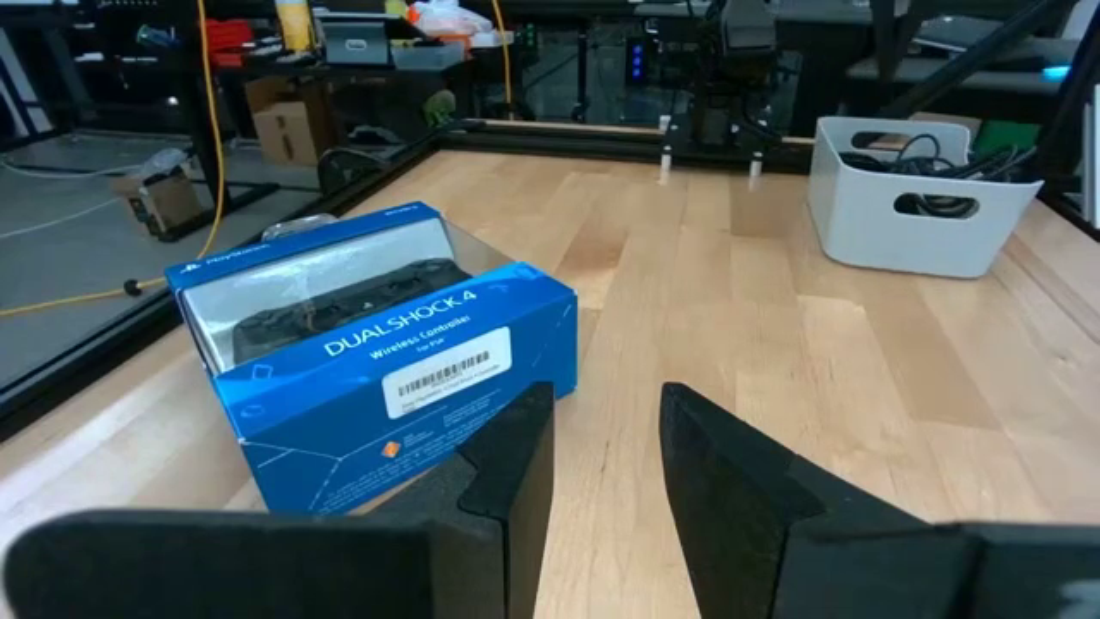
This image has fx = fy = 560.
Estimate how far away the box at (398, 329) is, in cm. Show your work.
True size ~ 16.8 cm
Opposite edges: (224, 404), (539, 270)
Size in pixels = sqrt((539 - 224)**2 + (404 - 270)**2) = 342 px
Depth = focal length * true size / size in pixels = 560 * 16.8 / 342 = 27.5 cm
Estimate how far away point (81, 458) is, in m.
0.286
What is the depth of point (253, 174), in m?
3.363
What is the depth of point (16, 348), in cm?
186.6
